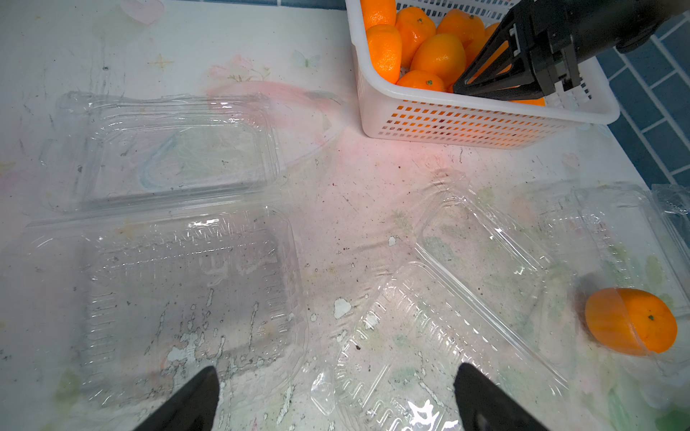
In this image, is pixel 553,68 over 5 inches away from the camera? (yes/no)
yes

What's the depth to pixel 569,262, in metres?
0.350 metres

